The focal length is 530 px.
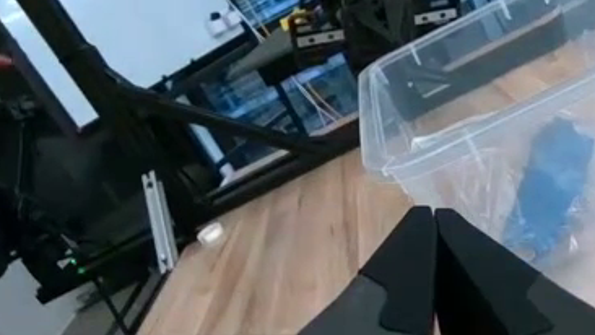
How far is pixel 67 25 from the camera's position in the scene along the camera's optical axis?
0.75m

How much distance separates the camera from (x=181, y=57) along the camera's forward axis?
318.1 centimetres

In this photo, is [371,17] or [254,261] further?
[254,261]

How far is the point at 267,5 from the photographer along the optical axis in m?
3.48

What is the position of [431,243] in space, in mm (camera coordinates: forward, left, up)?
(85, -22, -13)

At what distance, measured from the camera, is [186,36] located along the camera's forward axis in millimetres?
3234

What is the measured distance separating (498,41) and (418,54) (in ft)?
0.22

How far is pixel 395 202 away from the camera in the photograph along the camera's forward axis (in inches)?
21.69

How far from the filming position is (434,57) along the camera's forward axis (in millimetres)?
430

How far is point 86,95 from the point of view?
2.546 ft

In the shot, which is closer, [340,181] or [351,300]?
[351,300]

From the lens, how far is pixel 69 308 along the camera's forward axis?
3.31 m

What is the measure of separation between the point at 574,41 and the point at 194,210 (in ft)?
1.99

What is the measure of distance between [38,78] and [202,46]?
974 millimetres

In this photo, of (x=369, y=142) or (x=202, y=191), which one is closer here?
(x=369, y=142)

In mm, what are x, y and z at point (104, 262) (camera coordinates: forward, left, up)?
(893, 295, -147)

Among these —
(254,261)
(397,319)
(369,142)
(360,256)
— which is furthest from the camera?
(254,261)

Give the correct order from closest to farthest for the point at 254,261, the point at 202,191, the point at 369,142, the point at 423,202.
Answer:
the point at 423,202, the point at 369,142, the point at 254,261, the point at 202,191

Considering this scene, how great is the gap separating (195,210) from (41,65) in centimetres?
211.6

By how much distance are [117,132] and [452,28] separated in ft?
1.76

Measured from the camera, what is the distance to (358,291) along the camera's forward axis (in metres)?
0.07

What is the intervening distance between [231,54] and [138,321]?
291.1cm

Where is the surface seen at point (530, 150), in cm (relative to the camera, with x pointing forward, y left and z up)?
(23.0, -10.8, 0.8)
